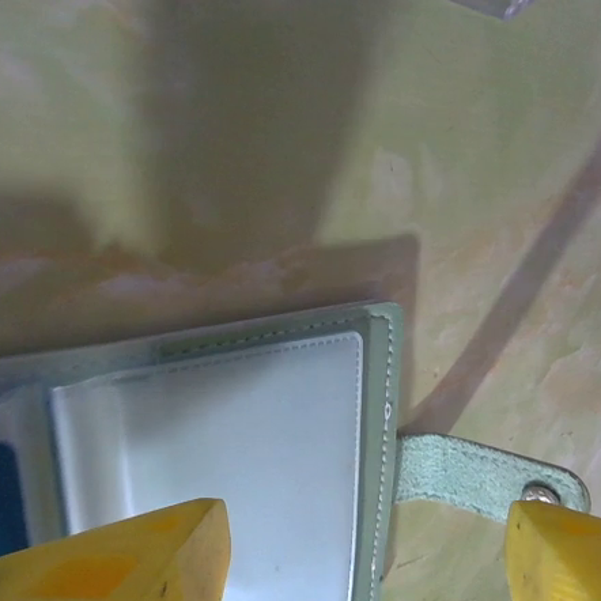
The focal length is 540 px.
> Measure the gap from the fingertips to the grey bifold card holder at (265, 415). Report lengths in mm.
27 mm
